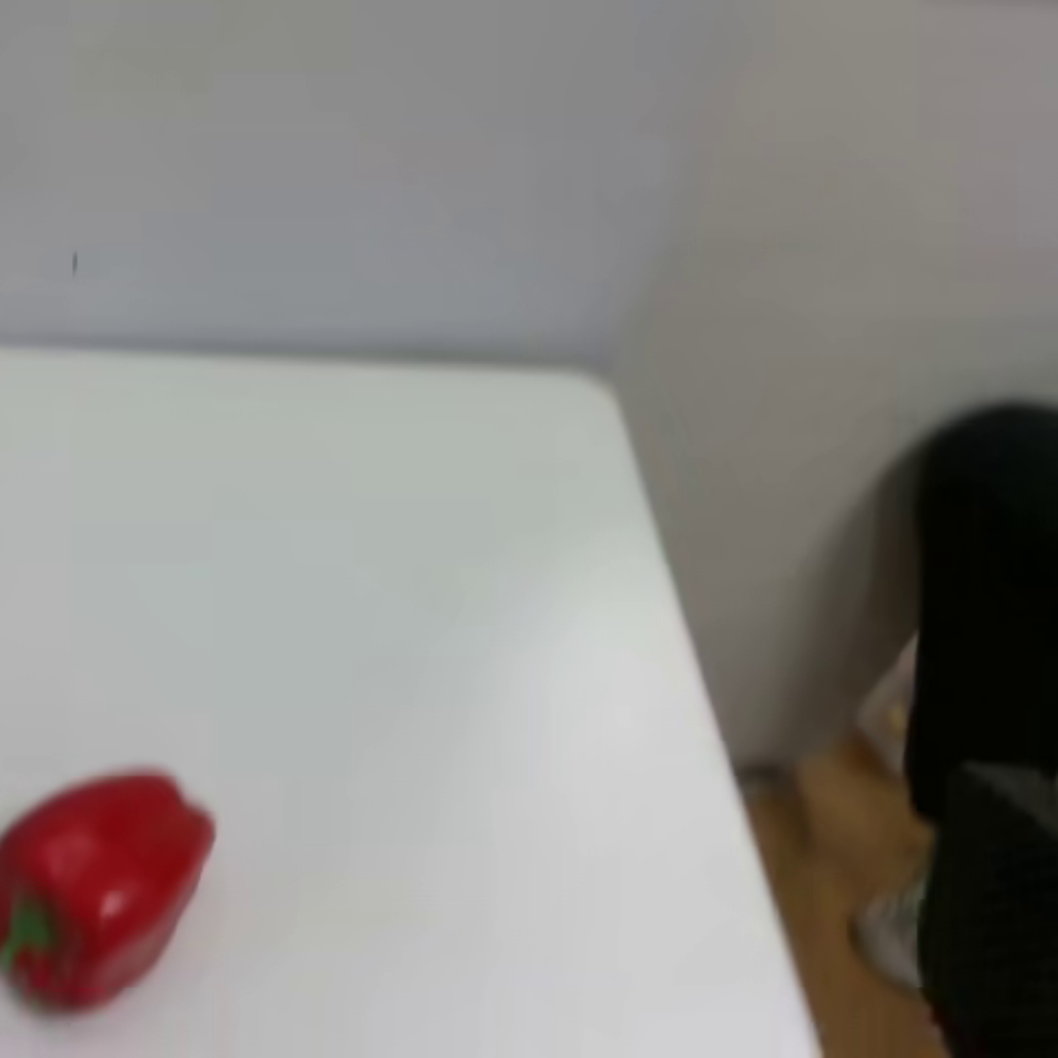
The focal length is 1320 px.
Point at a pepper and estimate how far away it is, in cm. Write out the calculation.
Location: (93, 887)
Opposite edges: (7, 971), (183, 795)
Apparent size = sqrt((183 - 7)^2 + (971 - 795)^2) = 249 px
Real size: about 9.2 cm
Depth = focal length * real size / apparent size = 1320 * 9.2 / 249 = 48.8 cm
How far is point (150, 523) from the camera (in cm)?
72.0
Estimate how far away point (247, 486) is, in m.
0.747
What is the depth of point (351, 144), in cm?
69.3
